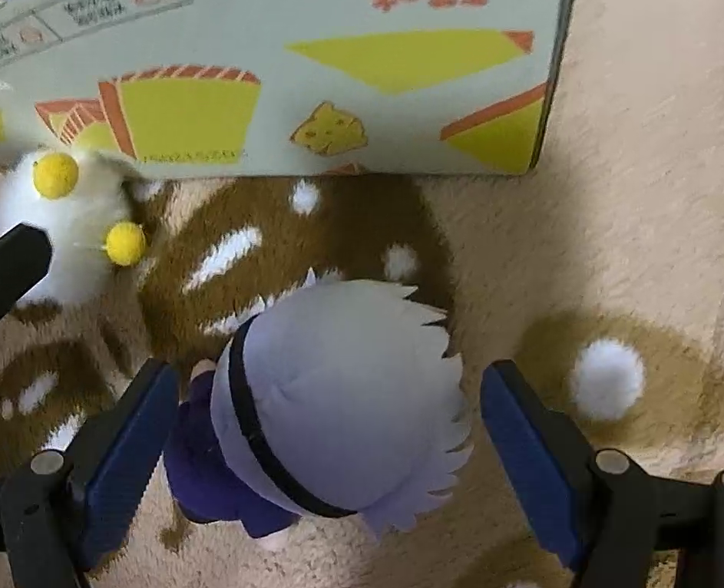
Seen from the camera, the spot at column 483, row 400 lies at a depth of 11.6 centimeters.
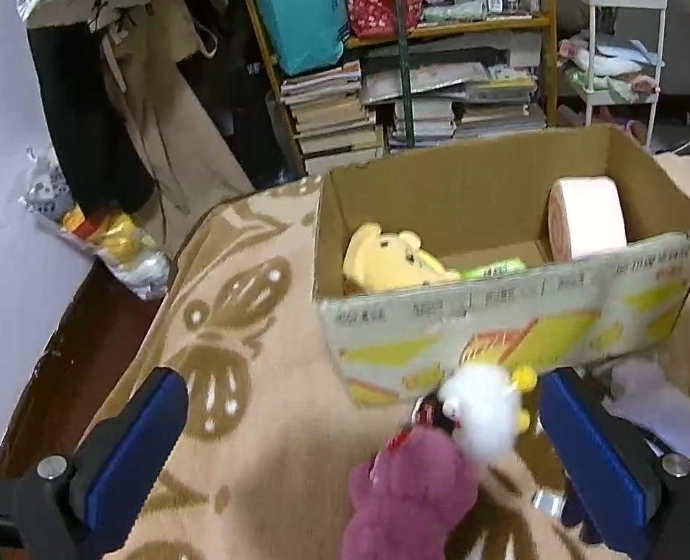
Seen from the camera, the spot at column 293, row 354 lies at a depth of 36.3 centimeters.
